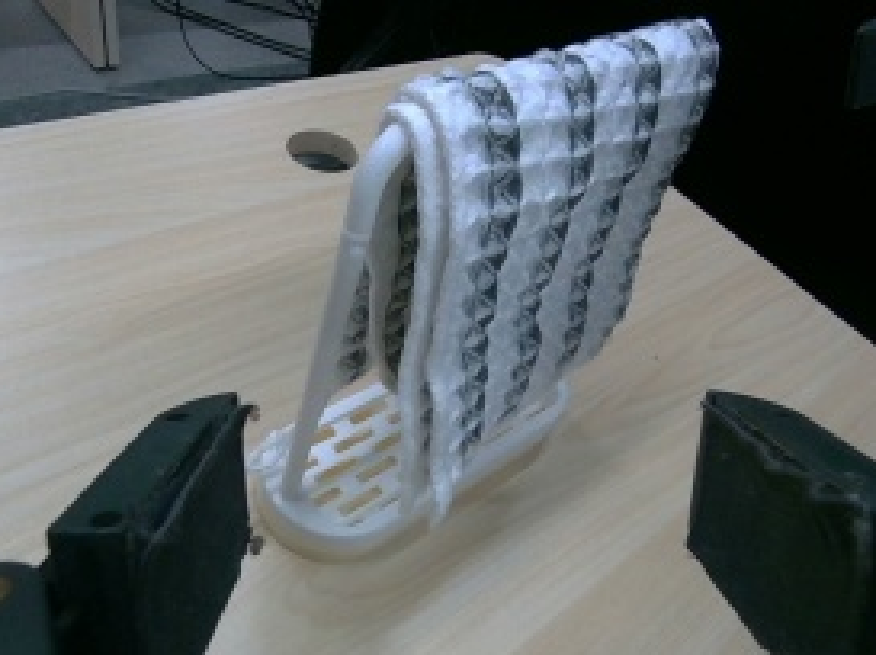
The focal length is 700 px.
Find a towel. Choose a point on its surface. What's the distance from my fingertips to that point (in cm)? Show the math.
Where the fingertips would meet: at (476, 431), depth ≈ 11.4 cm
Towel: at (547, 136), depth ≈ 17.9 cm
Forward = object depth − fingertip depth = 17.9 − 11.4 = 6.5 cm
Right of the fingertips ≈ 2.4 cm
Down from the fingertips ≈ -7.1 cm
Total distance = √(forward² + right² + down²) = √(6.5² + 2.4² + (-7.1)²) = 9.9 cm
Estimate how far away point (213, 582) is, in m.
0.09
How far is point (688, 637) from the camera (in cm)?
31.0
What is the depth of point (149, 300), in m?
0.36
